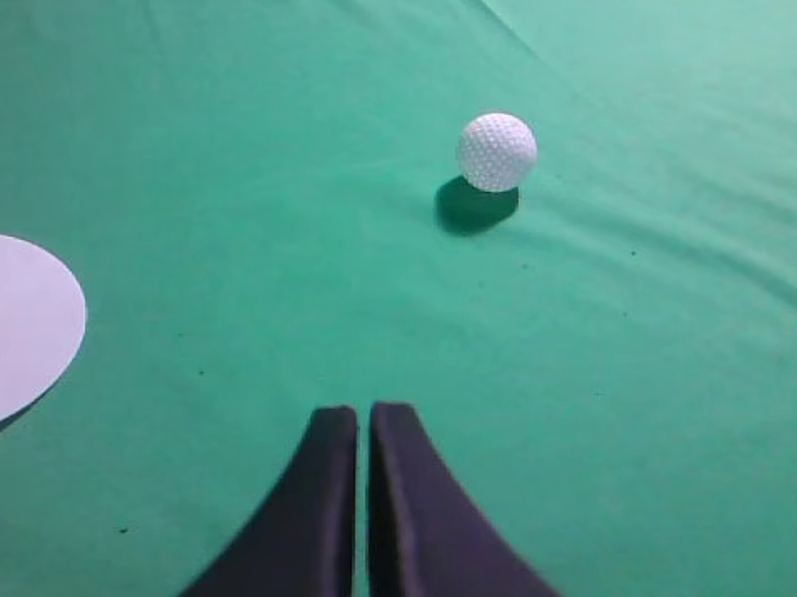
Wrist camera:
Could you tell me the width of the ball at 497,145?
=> approx. 3.8 centimetres
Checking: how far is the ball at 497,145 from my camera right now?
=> approx. 39.8 centimetres
